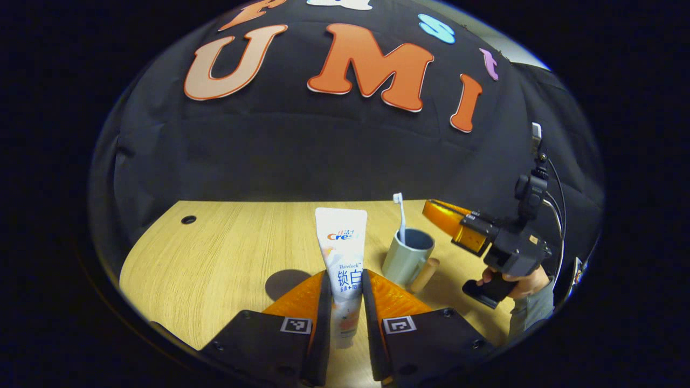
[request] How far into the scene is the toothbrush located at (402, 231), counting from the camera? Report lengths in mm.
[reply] 327 mm.
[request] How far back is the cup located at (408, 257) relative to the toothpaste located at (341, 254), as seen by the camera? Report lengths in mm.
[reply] 176 mm.
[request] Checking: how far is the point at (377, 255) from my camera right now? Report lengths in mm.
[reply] 418 mm.
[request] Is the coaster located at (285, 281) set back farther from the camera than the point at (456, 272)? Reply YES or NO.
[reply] NO.
